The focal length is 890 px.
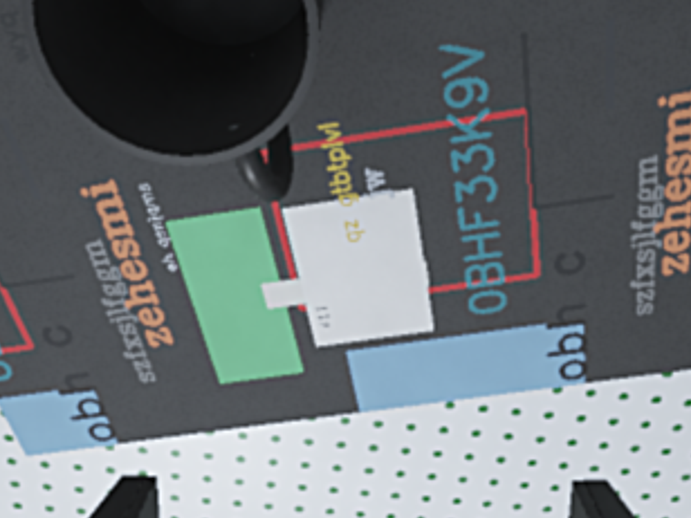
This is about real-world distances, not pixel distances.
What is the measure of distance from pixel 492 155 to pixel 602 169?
51 millimetres

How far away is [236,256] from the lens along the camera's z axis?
0.427m

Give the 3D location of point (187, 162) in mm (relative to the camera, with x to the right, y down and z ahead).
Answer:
(-49, -30, 282)

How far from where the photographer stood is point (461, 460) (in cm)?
49.9

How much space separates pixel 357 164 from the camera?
0.401 m

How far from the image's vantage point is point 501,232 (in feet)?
1.374

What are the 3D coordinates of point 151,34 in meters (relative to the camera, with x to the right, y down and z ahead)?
(-0.074, -0.086, 0.350)

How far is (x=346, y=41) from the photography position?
14.65 inches

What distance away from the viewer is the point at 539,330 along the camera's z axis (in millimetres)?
449

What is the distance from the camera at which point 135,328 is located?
17.73 inches

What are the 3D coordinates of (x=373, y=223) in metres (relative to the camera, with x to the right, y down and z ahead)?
(0.013, -0.017, 0.417)

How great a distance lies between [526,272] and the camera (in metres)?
0.430

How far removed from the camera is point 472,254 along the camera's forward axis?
16.74 inches
